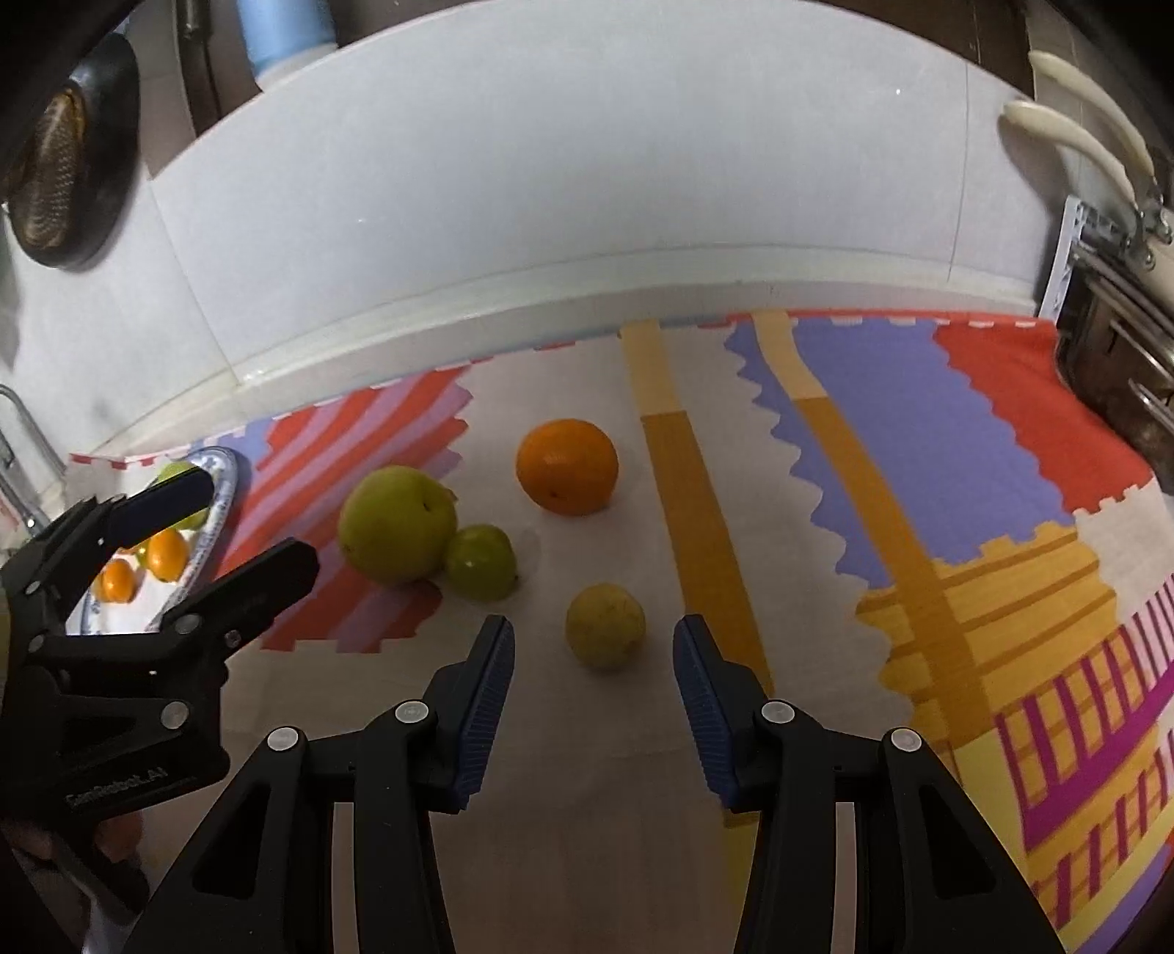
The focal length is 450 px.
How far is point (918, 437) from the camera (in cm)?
20.1
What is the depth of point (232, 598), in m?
0.086
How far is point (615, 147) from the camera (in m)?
0.198
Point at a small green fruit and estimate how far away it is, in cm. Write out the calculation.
Location: (481, 562)
Edges: (476, 524), (484, 603)
Size in the image = sqrt((484 - 476)**2 + (603 - 524)**2) = 79 px
True size ~ 3.1 cm
Distance from the camera = focal length * true size / size in the image = 450 * 3.1 / 79 = 17.7 cm
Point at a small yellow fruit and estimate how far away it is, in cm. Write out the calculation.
Location: (606, 624)
Edges: (579, 593), (631, 662)
Size in the image = sqrt((631 - 579)**2 + (662 - 593)**2) = 86 px
True size ~ 2.8 cm
Distance from the camera = focal length * true size / size in the image = 450 * 2.8 / 86 = 14.7 cm
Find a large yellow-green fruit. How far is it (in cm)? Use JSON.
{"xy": [397, 523], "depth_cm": 15.8}
